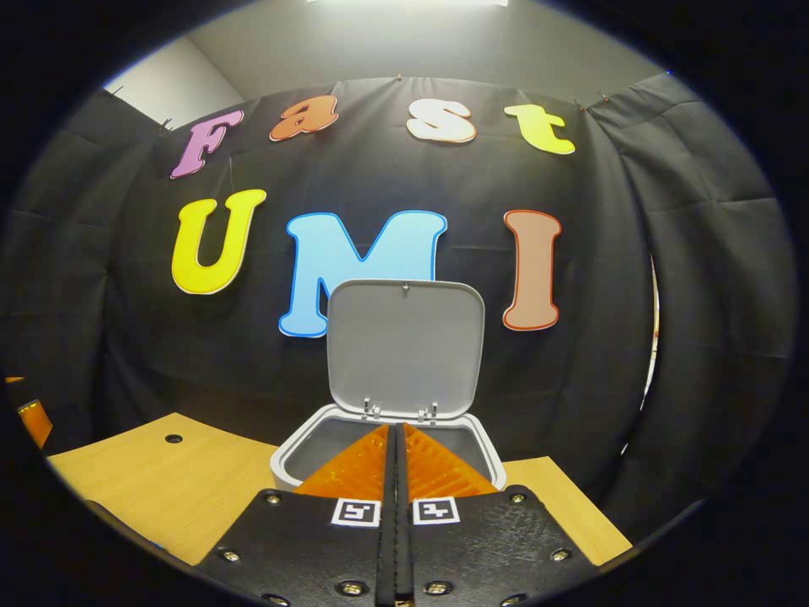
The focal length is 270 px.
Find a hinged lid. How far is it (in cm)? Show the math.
Location: (404, 323)
Edges: (326, 345), (481, 352)
Span in pixels = √((481 − 326)² + (352 − 345)²) = 155 px
True span ≈ 18.3 cm
Distance = focal length × true span / span in pixels = 270 × 18.3 / 155 = 31.9 cm
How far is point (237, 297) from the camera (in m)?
0.523
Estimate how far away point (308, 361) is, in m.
0.523
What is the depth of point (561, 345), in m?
0.522
